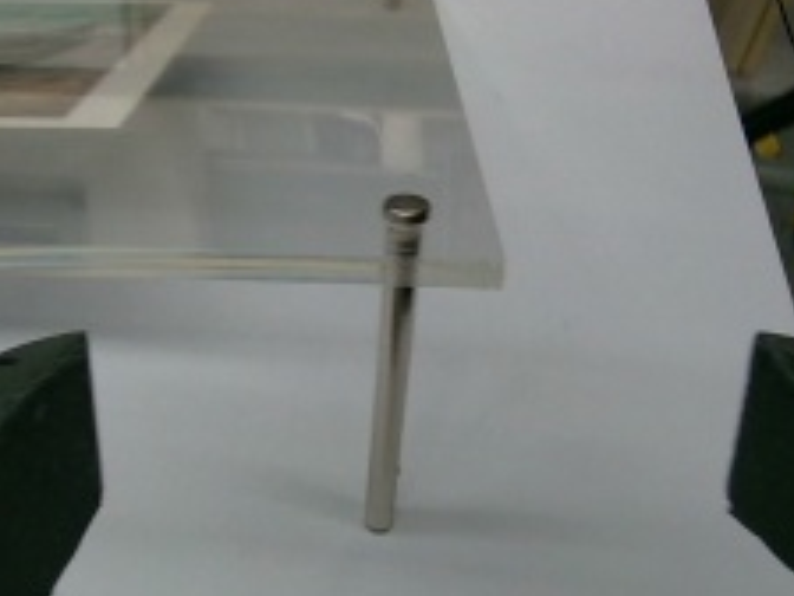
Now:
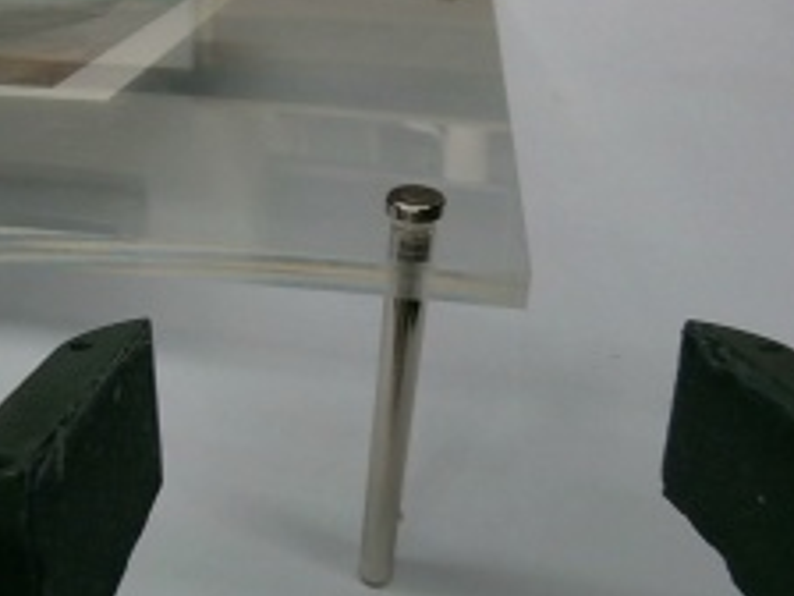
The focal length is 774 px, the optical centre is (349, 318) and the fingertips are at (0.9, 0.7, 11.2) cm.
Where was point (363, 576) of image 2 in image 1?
[367, 524]
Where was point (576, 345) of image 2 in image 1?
[535, 317]
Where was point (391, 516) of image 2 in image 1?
[391, 472]
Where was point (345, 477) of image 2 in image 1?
[339, 441]
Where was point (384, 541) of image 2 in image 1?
[386, 493]
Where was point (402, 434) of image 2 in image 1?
[399, 403]
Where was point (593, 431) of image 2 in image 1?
[556, 388]
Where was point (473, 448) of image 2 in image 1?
[453, 406]
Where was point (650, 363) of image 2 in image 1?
[598, 330]
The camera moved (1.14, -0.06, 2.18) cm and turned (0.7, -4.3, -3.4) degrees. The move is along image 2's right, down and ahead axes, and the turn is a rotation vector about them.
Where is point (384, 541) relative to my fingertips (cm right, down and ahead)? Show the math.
Match in image 1: (386, 493)
Lens distortion: small
Without the rotation = (386, 493) rotated by (-0.7, 4.3, 3.4) degrees = (434, 508)
Disparity in x = 434 − 384 = 50 px
Pixels from centre = 434 − 349 = 85 px
Depth = (focal length × move right − pixels from centre × move ahead) / disparity = (774 × 1.14 − 85 × 2.18) / 50 = (882.36 − 185.3) / 50 = 697.06 / 50 = 13.9 cm
Right of the camera = (x − centre x) × depth / focal length = (384 − 349) × 13.9 / 774 = 0.6 cm
Down from the camera = (y − centre y) × depth / focal length = (541 − 318) × 13.9 / 774 = 4.0 cm
From the fingertips = (right, down, depth) − fingertips = (0.6, 4.0, 13.9) − (0.9, 0.7, 11.2) = (-0.3, 3.3, 2.7) cm
Between the fingers? no
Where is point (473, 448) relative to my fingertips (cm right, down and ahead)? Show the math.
Match in image 1: (453, 406)
Lens distortion: small
Without the rotation = (453, 406) rotated by (-0.7, 4.3, 3.4) degrees = (507, 425)
Disparity in x = 507 − 473 = 34 px
Pixels from centre = 507 − 349 = 158 px
Depth = (focal length × move right − pixels from centre × move ahead) / disparity = (774 × 1.14 − 158 × 2.18) / 34 = (882.36 − 344.44) / 34 = 537.92 / 34 = 15.8 cm
Right of the camera = (x − centre x) × depth / focal length = (473 − 349) × 15.8 / 774 = 2.5 cm
Down from the camera = (y − centre y) × depth / focal length = (448 − 318) × 15.8 / 774 = 2.7 cm
From the fingertips = (right, down, depth) − fingertips = (2.5, 2.7, 15.8) − (0.9, 0.7, 11.2) = (1.6, 2.0, 4.6) cm
Between the fingers? no
